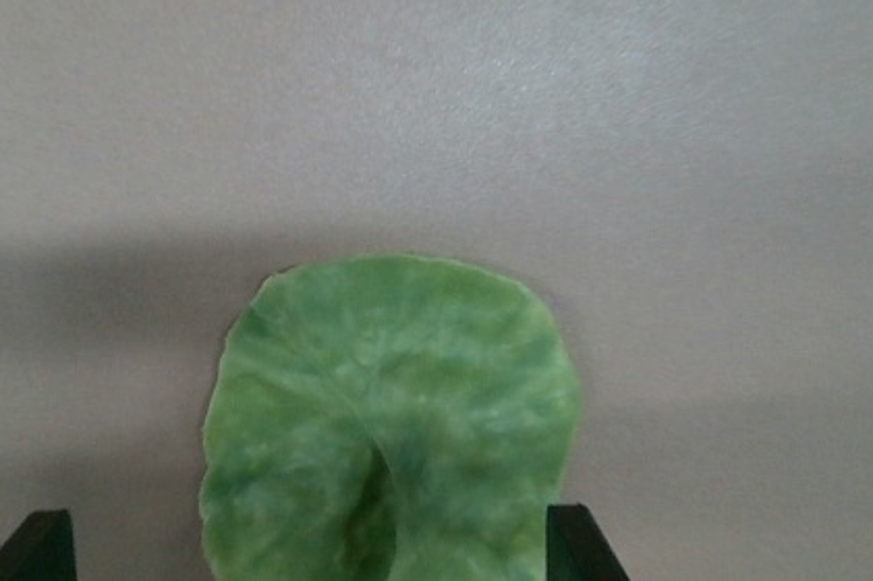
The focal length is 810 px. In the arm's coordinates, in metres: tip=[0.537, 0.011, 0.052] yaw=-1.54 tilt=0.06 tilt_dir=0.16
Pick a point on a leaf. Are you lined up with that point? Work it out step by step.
Leaf: at (386, 455)
Where the gripper would land: (323, 451)
Error right in the picture ≈ 0.016 m
Error up in the picture ≈ 0.001 m
Picture right, in the arm's axes = (cos(yaw), sin(yaw)) = (cos(-1.54), sin(-1.54)) = (0.031, -1.000)
Picture up, in the arm's axes = (-sin(yaw), cos(yaw)) = (1.000, 0.031)
Move = error right × picture right + error up × picture up = 0.016 × (0.031, -1.000) + 0.001 × (1.000, 0.031) = (0.001, -0.016) m
Goal = tip + move = (0.537, 0.011) + (0.001, -0.016) = (0.538, -0.005) m
Length of the move = √(0.001² + (-0.016)²) = 0.016 m
Lined up (within 0.02 m)? 0.016 < 0.02, so yes
